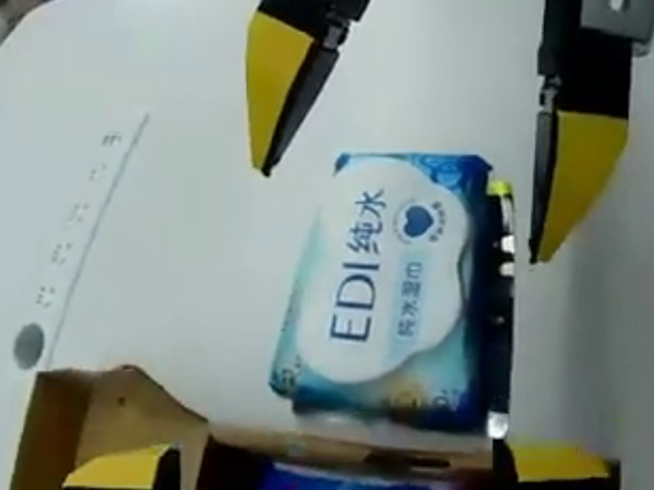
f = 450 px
Is the width of the blue-and-white tissue pack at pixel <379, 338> greater than 57mm? Write 1 for yes and 0 for no. 1
is the blue-and-white tissue pack down or up from the cardboard box at pixel <85, 416> in the photo? one word answer up
Moving the blue-and-white tissue pack horizontally to reach the cardboard box at pixel <85, 416>: right or left? left
